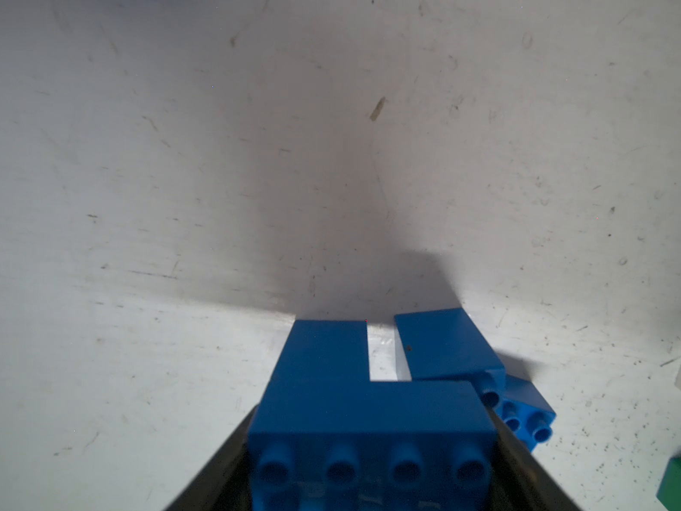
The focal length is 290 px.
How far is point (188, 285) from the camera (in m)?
0.117
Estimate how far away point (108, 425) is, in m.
0.134
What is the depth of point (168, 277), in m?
0.115
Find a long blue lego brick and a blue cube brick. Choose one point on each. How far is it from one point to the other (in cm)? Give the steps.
Long blue lego brick: pixel (326, 347), depth ≈ 10.8 cm
Blue cube brick: pixel (446, 350), depth ≈ 10.5 cm
Gap across the image ≈ 4.4 cm
Depth gap = 10.8 - 10.5 = 0.3 cm
Straight-line distance = √(gap across the image² + depth gap²) = √(4.4² + 0.3²) = 4.4 cm
